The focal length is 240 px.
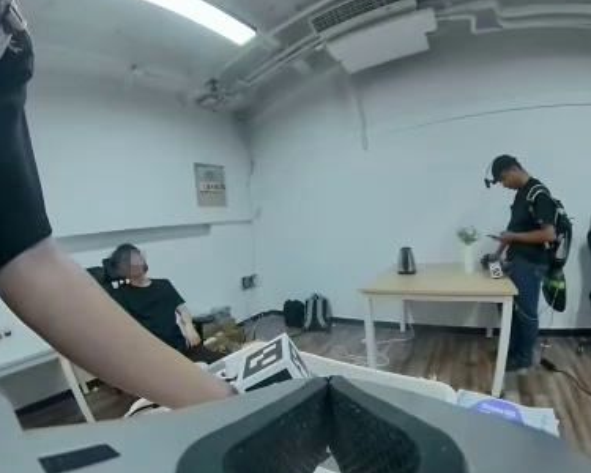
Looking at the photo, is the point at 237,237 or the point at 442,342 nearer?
the point at 442,342

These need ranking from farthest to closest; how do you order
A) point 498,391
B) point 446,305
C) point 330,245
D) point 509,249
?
point 330,245, point 446,305, point 509,249, point 498,391

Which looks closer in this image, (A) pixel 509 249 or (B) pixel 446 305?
(A) pixel 509 249

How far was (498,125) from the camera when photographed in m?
1.64

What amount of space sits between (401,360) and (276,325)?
68.00 inches

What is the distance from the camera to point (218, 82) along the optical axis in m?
2.36

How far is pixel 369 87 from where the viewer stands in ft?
7.84

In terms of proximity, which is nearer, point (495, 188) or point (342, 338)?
point (495, 188)

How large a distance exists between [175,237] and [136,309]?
1.42 m

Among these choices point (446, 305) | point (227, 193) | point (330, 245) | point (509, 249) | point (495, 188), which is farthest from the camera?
point (227, 193)

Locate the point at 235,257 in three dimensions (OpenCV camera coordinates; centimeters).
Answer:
(-83.5, 28.7, 330.0)

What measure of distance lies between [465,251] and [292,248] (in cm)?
211.3

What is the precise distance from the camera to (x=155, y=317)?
4.740 feet

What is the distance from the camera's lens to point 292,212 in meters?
3.13

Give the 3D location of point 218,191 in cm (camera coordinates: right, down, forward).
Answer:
(-102.3, -59.9, 314.3)

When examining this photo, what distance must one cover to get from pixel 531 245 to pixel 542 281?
12.02 inches

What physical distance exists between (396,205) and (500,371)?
1.75 m

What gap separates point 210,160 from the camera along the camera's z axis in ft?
10.11

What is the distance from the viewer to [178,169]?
2740 millimetres

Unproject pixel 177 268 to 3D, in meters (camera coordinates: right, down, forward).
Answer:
(-1.383, 0.353, 2.671)

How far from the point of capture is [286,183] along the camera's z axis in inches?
124.84

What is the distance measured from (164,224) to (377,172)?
2384 mm

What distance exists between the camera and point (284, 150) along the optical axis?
10.360 feet
